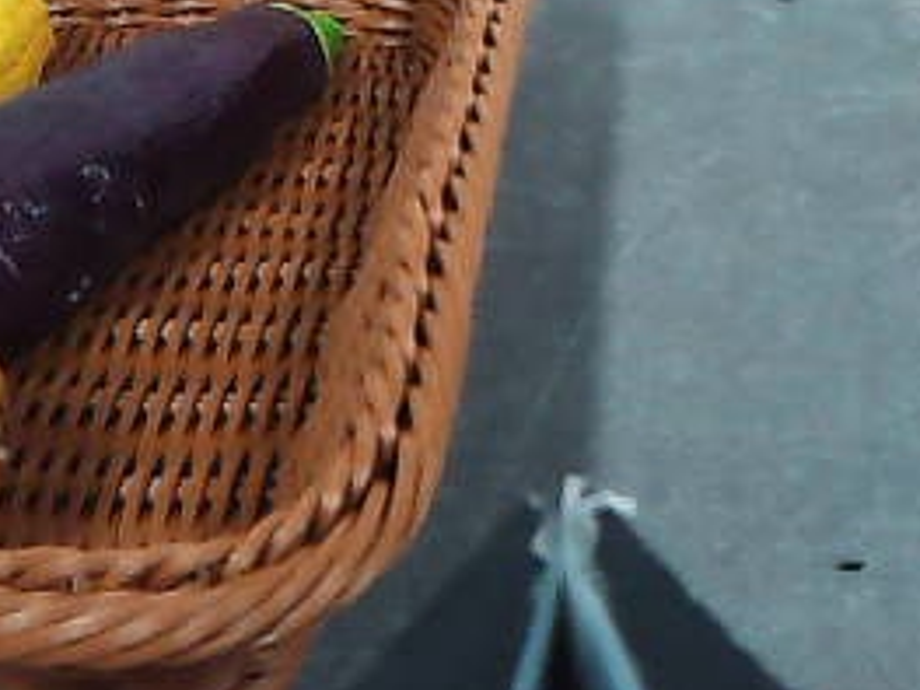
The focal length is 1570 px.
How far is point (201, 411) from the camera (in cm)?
30.6
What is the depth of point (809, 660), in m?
0.273
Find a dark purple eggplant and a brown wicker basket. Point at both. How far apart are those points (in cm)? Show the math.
Dark purple eggplant: pixel (29, 201), depth ≈ 29.8 cm
Brown wicker basket: pixel (229, 436), depth ≈ 30.1 cm
Gap in the image plane ≈ 5.8 cm
Depth gap = 30.1 − 29.8 = 0.3 cm
Total distance = √(gap in the image plane² + depth gap²) = √(5.8² + 0.3²) = 5.8 cm
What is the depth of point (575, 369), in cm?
33.6
